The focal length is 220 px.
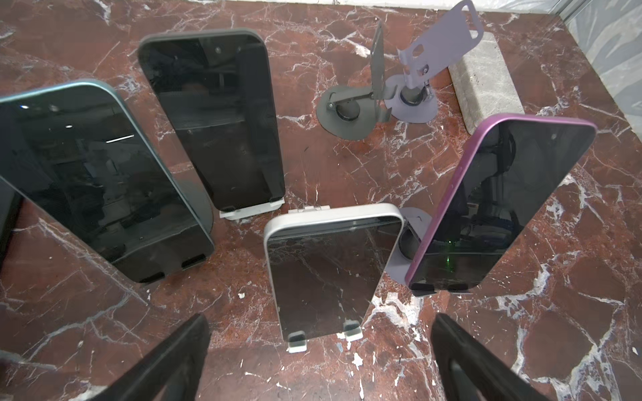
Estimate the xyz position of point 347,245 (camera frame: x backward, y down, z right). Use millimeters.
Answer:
(-116, 22, 15)

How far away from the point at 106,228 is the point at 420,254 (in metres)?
0.23

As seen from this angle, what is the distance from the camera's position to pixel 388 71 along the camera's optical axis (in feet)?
1.14

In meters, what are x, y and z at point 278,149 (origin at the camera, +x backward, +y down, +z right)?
(-0.195, -0.040, -0.036)

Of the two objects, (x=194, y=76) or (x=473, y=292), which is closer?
(x=194, y=76)

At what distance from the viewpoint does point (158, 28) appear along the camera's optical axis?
12.70 inches

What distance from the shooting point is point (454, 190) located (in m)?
0.14

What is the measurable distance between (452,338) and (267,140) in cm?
16.6

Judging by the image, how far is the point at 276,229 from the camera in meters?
0.10

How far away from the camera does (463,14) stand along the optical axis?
0.791 feet

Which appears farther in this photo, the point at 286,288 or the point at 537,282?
the point at 537,282

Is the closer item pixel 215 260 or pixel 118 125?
pixel 118 125

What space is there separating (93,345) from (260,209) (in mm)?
180

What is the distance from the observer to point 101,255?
16.7 cm

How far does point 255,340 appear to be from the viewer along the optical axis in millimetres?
212

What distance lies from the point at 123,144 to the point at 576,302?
1.509 feet

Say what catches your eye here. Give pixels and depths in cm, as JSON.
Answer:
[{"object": "dark phone", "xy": [215, 117], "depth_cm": 15.7}, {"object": "teal-edged phone", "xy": [97, 180], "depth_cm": 14.0}, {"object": "white stand", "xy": [298, 342], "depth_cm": 19.7}, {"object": "grey block", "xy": [483, 80], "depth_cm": 31.5}, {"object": "silver-edged phone", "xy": [330, 270], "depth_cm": 12.9}, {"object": "purple-edged phone", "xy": [500, 205], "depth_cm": 15.0}]

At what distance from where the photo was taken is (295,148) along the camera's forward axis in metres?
0.28
